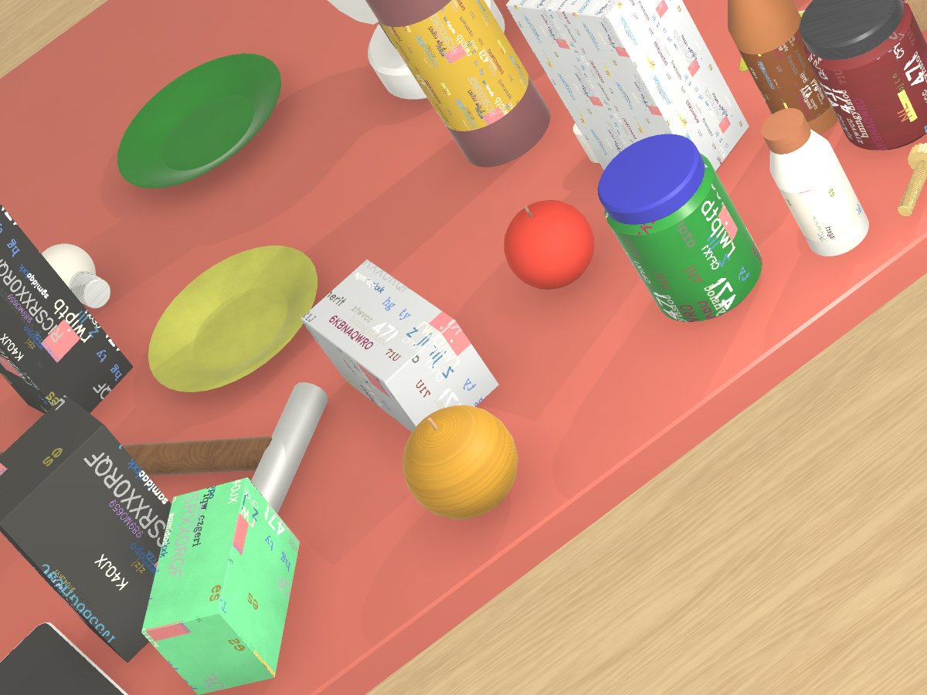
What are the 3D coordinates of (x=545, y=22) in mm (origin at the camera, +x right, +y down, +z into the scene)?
(58, -229, 1749)

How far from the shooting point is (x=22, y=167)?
2.270 m

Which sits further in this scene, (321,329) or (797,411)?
(797,411)

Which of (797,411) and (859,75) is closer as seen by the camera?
(859,75)

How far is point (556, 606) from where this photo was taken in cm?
256.0

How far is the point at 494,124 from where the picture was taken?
6.248 feet

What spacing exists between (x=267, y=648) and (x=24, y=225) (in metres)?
0.675

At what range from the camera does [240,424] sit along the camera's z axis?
1862mm

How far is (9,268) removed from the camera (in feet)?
6.164

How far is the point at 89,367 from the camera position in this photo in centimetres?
194.8

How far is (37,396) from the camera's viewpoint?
1952 millimetres

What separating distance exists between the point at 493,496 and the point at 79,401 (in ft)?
1.479

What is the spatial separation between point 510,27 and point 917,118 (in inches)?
17.91

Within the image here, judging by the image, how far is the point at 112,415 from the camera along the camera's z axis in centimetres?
194.5

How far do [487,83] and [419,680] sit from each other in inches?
34.97

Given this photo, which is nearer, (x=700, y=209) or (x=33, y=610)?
(x=700, y=209)

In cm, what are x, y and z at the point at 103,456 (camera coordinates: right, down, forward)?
(-24.2, 7.4, 166.8)
